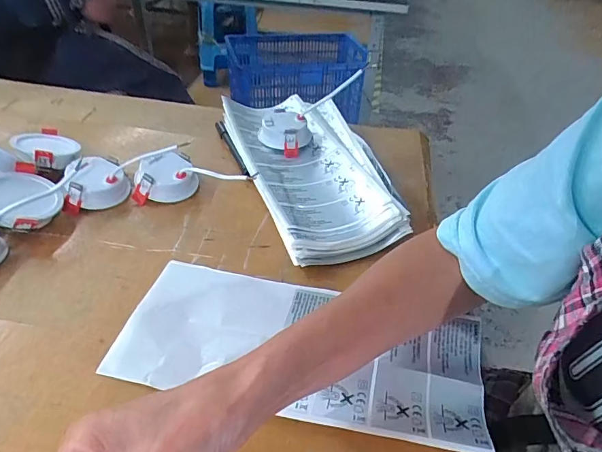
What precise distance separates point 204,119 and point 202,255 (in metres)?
0.293

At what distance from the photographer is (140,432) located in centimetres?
21.0

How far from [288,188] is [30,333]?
28.6 centimetres

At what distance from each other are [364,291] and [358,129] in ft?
1.271

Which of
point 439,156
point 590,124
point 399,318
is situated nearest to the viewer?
point 590,124

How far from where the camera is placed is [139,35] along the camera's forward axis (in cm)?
203.9

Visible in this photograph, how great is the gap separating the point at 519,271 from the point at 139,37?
7.313 ft

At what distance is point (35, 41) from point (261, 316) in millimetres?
1228

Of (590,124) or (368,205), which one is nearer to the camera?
(590,124)

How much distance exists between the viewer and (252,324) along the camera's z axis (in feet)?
1.231

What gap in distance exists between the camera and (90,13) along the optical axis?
1178mm

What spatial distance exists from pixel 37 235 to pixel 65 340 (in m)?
0.152

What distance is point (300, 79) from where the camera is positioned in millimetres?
2356

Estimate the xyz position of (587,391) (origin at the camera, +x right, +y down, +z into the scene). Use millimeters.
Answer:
(162, 93, 238)

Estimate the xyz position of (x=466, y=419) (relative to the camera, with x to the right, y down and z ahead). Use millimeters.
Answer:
(123, 143, 314)

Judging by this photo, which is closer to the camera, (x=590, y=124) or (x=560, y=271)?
(x=590, y=124)

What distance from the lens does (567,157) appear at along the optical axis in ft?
0.801

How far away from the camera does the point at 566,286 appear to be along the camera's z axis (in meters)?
0.278

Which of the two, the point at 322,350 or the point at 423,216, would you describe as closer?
the point at 322,350

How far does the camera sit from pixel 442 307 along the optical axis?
0.324 metres

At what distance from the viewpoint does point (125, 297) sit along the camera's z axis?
15.43 inches

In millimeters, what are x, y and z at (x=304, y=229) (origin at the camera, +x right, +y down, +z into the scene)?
(4, 4, 439)

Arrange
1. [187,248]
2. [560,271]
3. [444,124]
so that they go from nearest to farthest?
1. [560,271]
2. [187,248]
3. [444,124]
